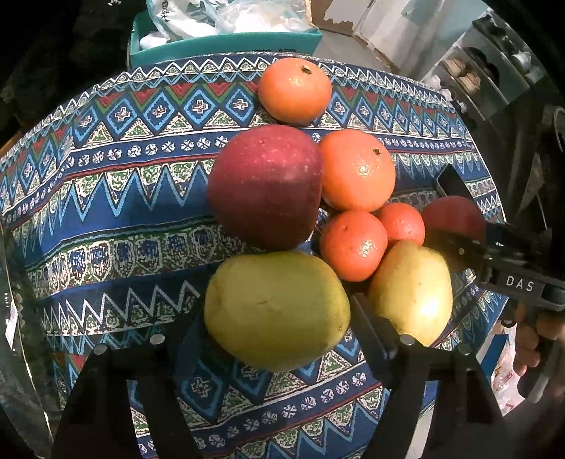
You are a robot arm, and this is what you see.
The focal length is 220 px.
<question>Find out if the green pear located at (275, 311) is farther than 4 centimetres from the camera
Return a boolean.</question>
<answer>true</answer>
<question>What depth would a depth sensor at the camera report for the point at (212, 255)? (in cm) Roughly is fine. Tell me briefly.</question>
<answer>Around 13 centimetres.</answer>
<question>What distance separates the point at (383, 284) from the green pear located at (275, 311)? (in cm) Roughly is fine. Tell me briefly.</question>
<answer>Roughly 7 centimetres in a straight line.</answer>
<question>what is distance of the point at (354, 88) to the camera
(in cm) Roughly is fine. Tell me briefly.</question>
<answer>20 centimetres or so.</answer>
